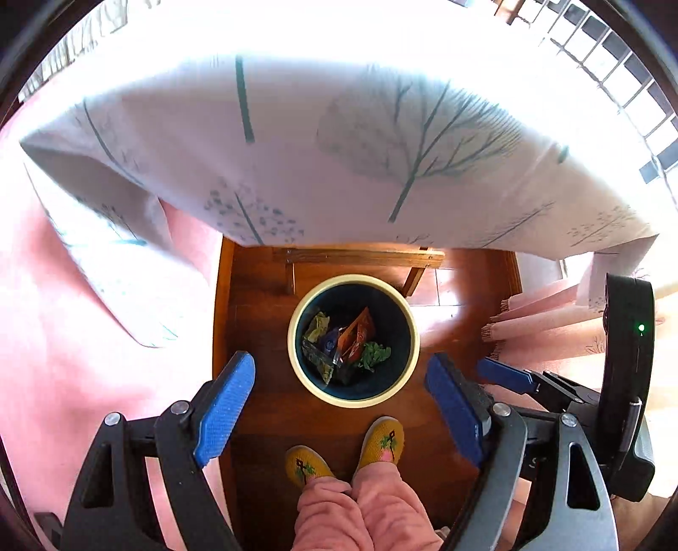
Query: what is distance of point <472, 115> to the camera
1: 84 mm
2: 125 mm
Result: 1
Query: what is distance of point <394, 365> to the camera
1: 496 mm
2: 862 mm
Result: 1
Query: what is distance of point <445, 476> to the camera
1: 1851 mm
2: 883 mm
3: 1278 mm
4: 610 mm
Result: 4
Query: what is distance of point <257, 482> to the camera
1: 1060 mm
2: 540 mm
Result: 2
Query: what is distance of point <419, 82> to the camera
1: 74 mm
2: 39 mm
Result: 1
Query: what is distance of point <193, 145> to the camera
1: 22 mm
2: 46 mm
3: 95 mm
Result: 3
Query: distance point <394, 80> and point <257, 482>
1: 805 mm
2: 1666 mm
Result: 1
